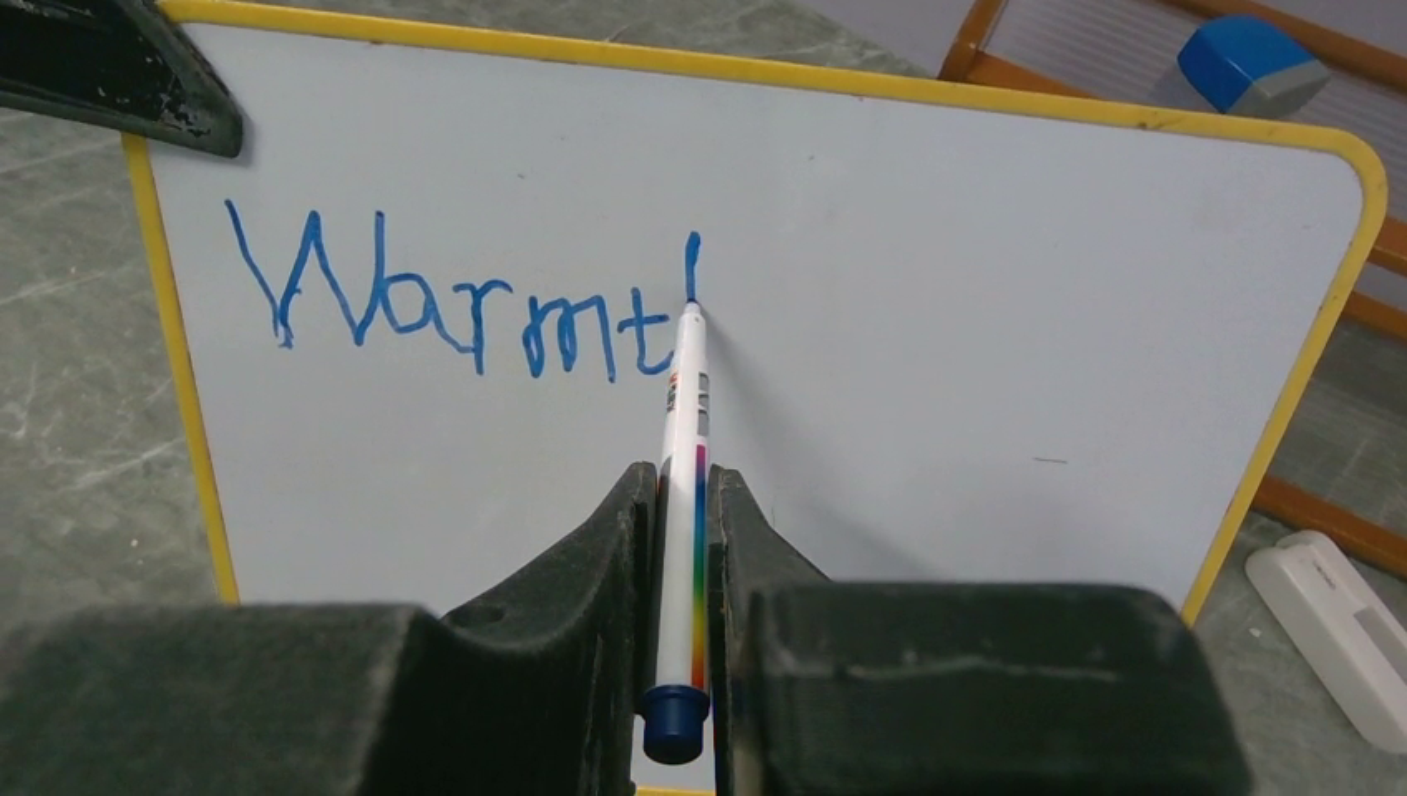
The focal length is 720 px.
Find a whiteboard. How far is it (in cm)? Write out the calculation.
Position in the image: (1027, 281)
Opposite edges: (158, 293), (1288, 417)
Size in the image = √((1288 - 158)² + (417 - 293)²) = 1137 px
True size ≈ 34.2 cm
Distance from the camera = focal length · true size / size in the image = 720 · 34.2 / 1137 = 21.7 cm
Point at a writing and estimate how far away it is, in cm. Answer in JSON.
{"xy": [564, 319], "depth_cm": 21.3}
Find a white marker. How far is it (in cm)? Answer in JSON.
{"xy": [676, 700], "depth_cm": 9.7}
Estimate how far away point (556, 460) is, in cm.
23.2
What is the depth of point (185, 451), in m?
0.371
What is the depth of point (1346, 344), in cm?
47.1
